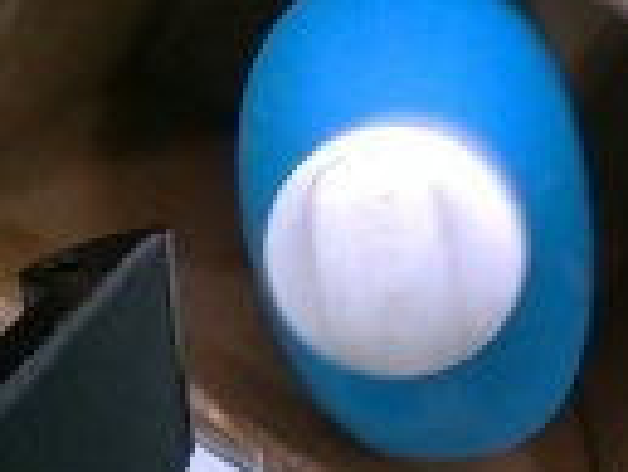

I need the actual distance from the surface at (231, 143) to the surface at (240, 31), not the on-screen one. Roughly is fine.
4 centimetres
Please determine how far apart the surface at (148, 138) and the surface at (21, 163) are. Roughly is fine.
6 centimetres
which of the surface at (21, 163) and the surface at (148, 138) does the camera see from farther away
the surface at (148, 138)
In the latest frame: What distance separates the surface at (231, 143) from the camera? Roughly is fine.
30 centimetres
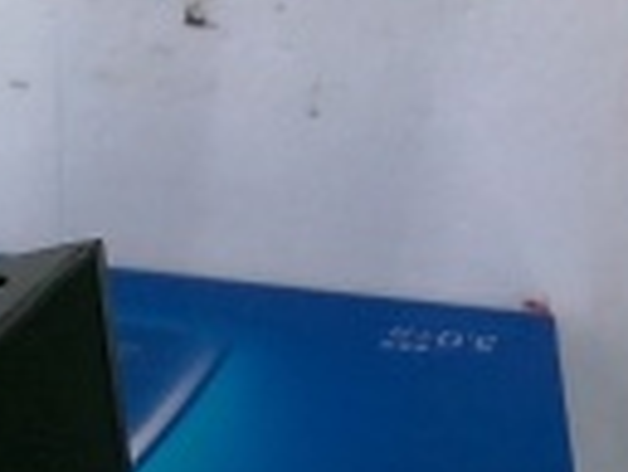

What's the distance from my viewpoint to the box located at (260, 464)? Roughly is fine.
24 centimetres
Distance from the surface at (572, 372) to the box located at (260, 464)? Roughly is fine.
13 centimetres
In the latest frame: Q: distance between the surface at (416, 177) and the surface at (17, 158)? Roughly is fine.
12 centimetres
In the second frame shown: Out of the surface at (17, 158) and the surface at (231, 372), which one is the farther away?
the surface at (17, 158)
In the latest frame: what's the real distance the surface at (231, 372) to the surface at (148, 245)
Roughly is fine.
8 centimetres
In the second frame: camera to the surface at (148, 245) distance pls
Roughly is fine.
34 centimetres
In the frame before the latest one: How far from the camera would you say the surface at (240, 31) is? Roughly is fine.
32 centimetres
